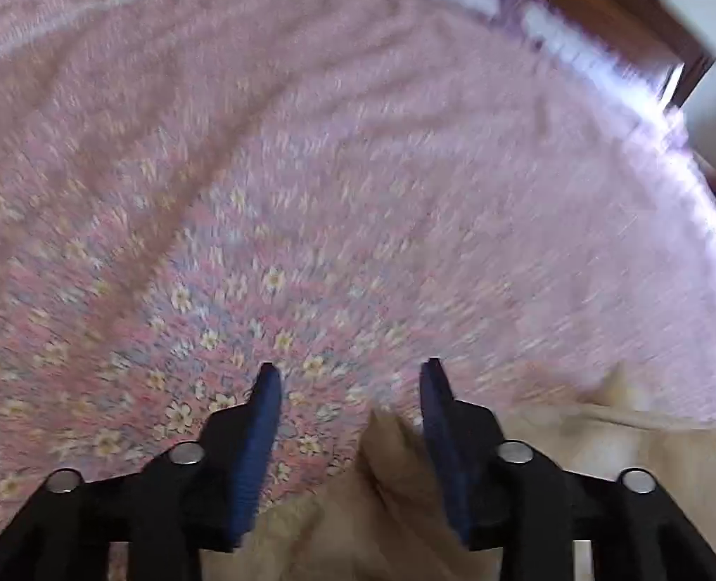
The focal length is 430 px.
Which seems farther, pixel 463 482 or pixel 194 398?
pixel 194 398

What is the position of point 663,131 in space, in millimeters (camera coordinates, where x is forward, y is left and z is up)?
(1143, -1076, 539)

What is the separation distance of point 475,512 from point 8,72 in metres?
0.401

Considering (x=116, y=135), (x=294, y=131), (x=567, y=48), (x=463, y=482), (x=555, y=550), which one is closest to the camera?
(x=555, y=550)

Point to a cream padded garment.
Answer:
[390, 566]

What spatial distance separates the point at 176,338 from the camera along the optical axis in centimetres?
16.5

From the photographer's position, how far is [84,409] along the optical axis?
5.08 inches

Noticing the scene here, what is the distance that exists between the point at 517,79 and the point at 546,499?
770 millimetres

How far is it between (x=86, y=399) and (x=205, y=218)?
112mm

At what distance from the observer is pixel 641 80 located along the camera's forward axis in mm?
1300

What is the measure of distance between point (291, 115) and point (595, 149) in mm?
519

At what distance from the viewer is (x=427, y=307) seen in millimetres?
231

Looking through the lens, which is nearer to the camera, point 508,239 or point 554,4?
point 508,239

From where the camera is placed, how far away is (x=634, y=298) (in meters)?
0.332

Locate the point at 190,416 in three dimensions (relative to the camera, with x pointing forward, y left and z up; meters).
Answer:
(0.149, 0.063, -0.048)

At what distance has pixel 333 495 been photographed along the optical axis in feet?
0.489

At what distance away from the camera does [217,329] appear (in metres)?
0.176

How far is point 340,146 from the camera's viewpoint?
29.6cm
